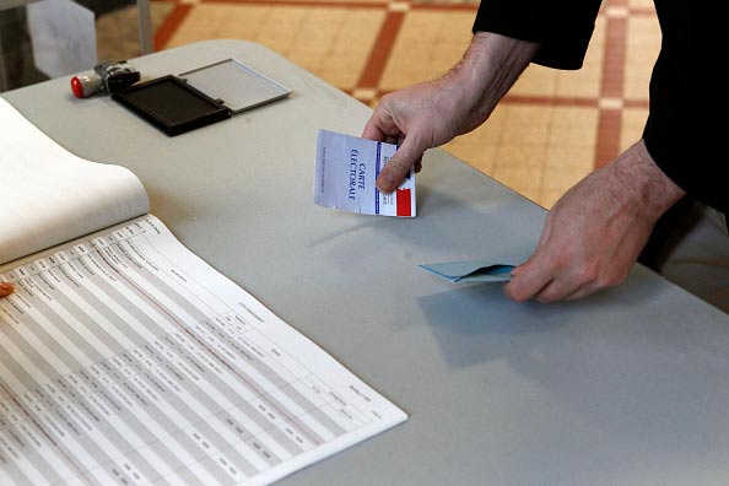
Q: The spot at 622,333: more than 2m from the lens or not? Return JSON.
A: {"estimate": false}
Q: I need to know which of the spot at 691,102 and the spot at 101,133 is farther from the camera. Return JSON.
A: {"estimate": "spot at 101,133"}
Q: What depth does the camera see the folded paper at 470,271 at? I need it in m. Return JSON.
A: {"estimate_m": 1.56}
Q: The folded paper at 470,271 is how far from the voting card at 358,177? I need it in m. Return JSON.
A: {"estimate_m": 0.22}
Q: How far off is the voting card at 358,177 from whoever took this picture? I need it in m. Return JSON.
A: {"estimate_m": 1.73}
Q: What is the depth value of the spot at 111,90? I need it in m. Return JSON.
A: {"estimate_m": 1.91}
